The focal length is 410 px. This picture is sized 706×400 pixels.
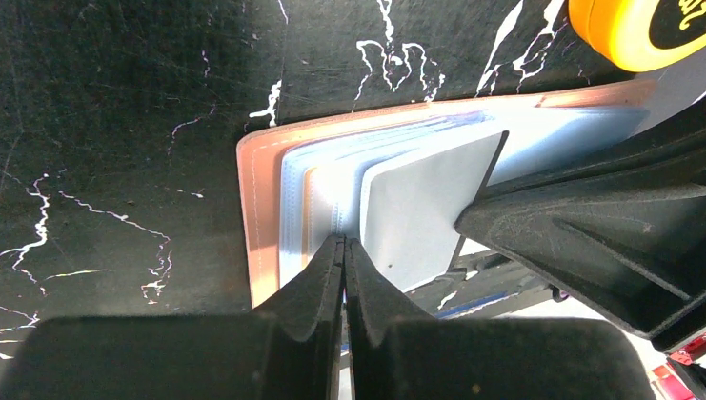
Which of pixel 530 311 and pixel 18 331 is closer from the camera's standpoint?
pixel 18 331

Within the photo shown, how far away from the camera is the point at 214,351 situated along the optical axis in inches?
1.23

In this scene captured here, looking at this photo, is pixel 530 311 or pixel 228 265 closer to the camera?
pixel 228 265

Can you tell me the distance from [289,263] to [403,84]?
7.8 cm

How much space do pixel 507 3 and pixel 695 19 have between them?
5.0 centimetres

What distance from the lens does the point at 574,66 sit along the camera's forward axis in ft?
0.46

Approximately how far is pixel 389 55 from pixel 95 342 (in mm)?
94

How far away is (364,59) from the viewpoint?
10.4 cm

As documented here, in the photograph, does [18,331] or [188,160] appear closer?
[188,160]

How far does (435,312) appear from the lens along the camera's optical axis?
1.070 ft

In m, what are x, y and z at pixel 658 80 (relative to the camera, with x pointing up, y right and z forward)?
(0.049, 0.125, 0.167)

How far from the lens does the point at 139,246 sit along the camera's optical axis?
0.420 feet

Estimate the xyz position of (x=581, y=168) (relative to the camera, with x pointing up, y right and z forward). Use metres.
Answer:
(0.012, 0.085, 0.153)

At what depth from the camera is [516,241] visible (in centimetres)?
16.2

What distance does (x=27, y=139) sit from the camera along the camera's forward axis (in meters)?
0.09

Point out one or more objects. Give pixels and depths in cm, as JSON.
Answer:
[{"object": "tan-brown leather card holder", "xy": [260, 211], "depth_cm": 13.1}, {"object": "thin whitish-grey rectangular card", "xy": [418, 211], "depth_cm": 15.4}]

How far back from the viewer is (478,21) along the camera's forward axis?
0.355ft
